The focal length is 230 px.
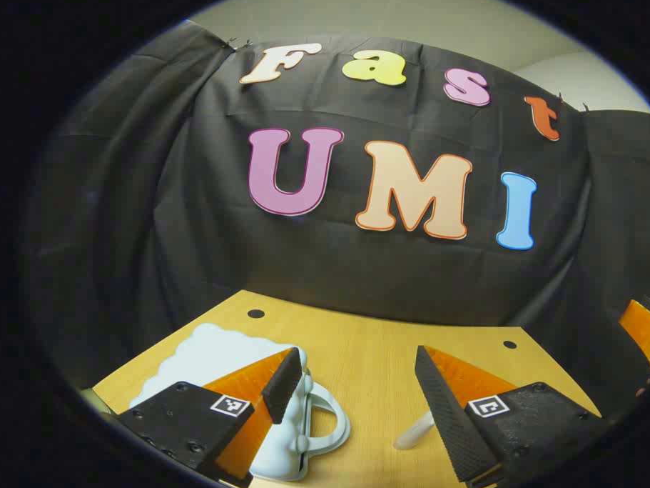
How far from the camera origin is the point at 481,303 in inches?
23.95

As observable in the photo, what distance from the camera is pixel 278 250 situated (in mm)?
683

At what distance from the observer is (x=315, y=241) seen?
0.66 m

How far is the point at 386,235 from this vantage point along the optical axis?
621 millimetres

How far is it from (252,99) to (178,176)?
40.7 centimetres

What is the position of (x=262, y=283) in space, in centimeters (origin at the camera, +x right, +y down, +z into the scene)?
(-20.7, 14.2, 71.5)

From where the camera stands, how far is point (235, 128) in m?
0.62

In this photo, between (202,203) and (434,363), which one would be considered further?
(202,203)

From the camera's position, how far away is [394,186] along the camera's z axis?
0.59m

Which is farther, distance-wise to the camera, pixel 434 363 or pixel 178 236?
pixel 178 236

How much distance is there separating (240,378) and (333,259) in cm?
57.1

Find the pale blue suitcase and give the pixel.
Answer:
[217,353]

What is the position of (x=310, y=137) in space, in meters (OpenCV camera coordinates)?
(-0.054, -0.348, 0.596)

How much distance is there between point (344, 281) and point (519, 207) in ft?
2.08

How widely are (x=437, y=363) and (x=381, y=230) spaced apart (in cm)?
54.0

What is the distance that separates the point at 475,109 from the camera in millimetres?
485

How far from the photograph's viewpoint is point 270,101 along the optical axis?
1.927ft

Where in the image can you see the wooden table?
(375,356)

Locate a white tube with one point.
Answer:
[414,431]
